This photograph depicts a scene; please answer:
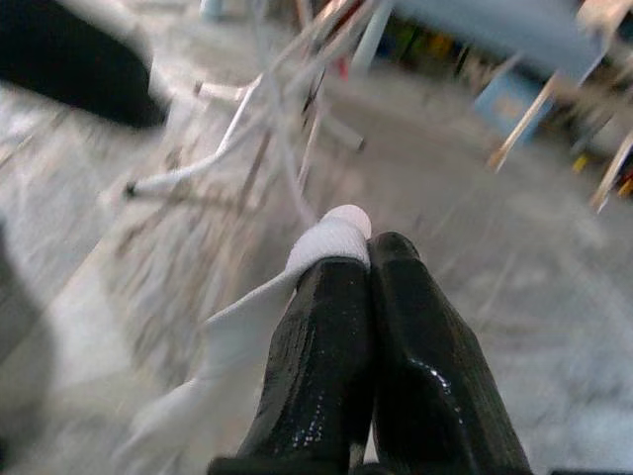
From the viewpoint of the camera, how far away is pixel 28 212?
2.972 ft

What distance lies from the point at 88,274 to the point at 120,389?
26.1cm

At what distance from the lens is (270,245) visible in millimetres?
1045

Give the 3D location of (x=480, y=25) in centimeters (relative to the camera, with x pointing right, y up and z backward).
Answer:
(20.6, 26.6, -50.2)

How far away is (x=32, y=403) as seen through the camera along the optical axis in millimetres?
764

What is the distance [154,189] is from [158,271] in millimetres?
236

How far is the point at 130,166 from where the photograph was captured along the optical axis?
1.048 meters

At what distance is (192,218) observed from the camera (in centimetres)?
102.2

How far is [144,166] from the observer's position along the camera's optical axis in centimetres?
106.2

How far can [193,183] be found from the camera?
1085 millimetres

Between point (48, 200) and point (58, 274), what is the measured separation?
0.642ft

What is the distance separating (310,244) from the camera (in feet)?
0.273

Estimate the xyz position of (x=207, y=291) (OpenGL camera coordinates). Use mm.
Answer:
(-255, -131, -926)

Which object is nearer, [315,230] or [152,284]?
[315,230]

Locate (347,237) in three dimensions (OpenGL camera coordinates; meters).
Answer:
(0.006, -0.001, -0.083)

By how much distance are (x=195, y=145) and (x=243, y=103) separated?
18.8 centimetres

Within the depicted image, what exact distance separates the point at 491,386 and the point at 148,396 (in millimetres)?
864

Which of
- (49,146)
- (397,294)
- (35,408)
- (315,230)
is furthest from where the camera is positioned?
(49,146)

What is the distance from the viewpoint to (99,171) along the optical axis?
3.322 ft

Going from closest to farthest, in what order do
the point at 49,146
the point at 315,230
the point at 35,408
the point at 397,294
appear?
the point at 397,294
the point at 315,230
the point at 35,408
the point at 49,146

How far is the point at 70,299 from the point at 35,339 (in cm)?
9.7

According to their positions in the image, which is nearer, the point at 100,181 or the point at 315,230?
the point at 315,230
